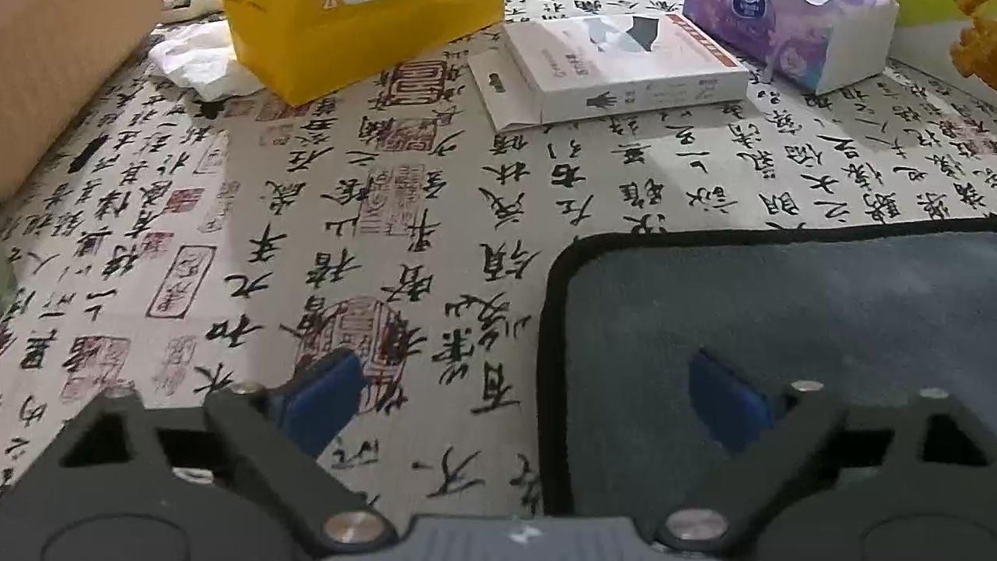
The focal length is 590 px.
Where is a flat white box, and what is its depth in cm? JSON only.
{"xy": [618, 67], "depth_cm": 31.4}
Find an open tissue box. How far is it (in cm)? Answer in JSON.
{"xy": [791, 20], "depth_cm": 32.6}
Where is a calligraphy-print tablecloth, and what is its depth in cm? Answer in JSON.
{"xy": [343, 224], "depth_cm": 25.5}
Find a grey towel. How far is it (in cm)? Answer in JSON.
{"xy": [830, 318], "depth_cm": 19.4}
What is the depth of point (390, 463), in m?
0.17
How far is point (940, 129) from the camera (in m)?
0.32
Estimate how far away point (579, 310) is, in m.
0.20
